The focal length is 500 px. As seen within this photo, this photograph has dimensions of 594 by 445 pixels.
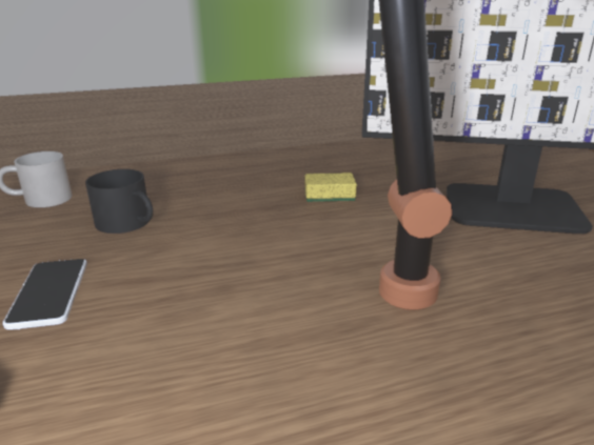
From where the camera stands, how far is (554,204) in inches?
34.25

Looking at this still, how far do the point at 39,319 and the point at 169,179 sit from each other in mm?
471

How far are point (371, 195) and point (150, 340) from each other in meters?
0.513

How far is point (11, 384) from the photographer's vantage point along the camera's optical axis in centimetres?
51.0

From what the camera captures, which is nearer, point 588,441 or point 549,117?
point 588,441

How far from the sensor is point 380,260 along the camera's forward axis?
725mm

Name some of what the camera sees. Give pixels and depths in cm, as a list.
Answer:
- phone (46, 295): 63.8 cm
- mug (119, 202): 78.5 cm
- sponge (330, 187): 90.1 cm

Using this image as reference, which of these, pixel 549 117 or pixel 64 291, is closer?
pixel 64 291

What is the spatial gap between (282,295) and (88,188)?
36.4cm

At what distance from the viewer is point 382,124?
33.67 inches

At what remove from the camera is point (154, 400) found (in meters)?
0.489

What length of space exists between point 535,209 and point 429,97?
44.1cm

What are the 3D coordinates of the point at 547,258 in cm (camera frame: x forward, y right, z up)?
(72.6, 36.4, -5.2)

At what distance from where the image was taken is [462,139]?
2.757 ft

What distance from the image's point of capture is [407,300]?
0.607 m

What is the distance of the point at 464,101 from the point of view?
32.01 inches

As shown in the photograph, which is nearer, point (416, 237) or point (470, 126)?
point (416, 237)

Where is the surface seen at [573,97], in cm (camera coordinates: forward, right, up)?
(77.9, 42.9, 19.4)
